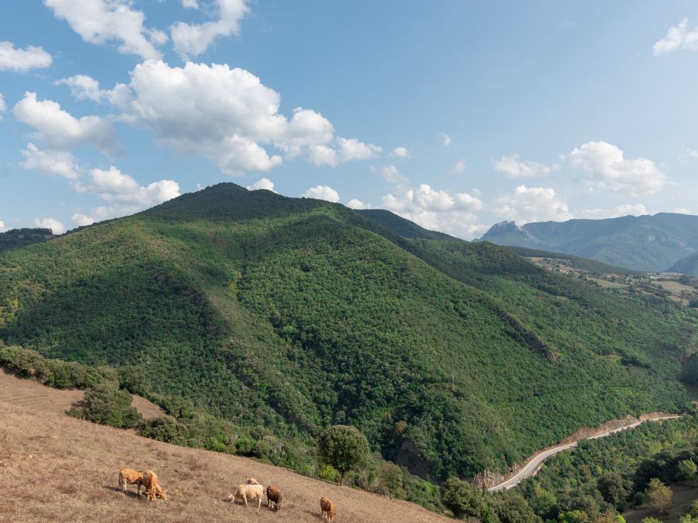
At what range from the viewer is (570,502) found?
78.9 meters

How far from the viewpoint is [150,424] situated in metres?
45.3

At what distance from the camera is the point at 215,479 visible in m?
27.9

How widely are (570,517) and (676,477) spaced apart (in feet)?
66.6

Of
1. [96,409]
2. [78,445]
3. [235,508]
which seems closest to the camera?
[235,508]

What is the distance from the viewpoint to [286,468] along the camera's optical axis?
4977cm

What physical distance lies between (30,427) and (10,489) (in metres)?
13.3

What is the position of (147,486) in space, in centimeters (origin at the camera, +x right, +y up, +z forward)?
(-1194, -1292, 2143)

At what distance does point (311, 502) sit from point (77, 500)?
17014 millimetres

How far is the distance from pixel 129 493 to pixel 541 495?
89.6 metres

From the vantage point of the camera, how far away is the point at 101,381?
187 ft

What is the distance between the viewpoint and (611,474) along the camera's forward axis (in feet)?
288

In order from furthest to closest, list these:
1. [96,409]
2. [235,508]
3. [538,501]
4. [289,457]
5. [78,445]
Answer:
1. [538,501]
2. [289,457]
3. [96,409]
4. [78,445]
5. [235,508]

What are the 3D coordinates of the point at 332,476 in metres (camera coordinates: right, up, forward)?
(-3.27, -28.19, 52.80)

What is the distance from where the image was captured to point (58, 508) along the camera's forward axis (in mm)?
17156

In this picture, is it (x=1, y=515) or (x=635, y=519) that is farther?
(x=635, y=519)

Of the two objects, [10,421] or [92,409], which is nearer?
[10,421]

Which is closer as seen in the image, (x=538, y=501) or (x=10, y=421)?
(x=10, y=421)

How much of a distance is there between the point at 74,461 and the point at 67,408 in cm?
3413

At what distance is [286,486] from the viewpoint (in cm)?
3310

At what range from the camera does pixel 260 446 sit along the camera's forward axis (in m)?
56.1

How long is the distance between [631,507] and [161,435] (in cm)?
8084

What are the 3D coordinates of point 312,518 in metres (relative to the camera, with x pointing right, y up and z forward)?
(-2.89, -16.56, 25.97)
